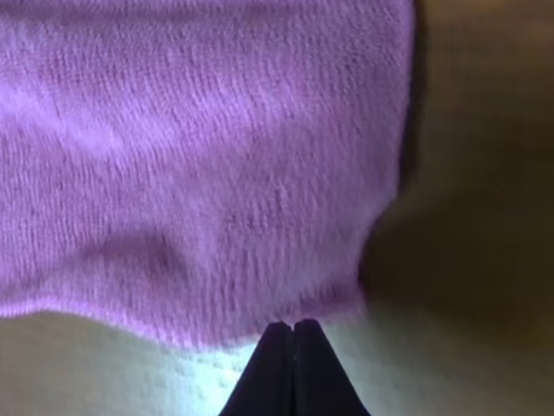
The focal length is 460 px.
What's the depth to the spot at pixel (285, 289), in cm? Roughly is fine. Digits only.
12
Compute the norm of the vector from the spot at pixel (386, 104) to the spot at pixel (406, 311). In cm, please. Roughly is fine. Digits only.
5
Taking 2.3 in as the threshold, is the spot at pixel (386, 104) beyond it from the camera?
Yes
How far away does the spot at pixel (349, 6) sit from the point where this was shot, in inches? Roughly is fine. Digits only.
4
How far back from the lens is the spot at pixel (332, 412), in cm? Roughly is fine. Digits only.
6
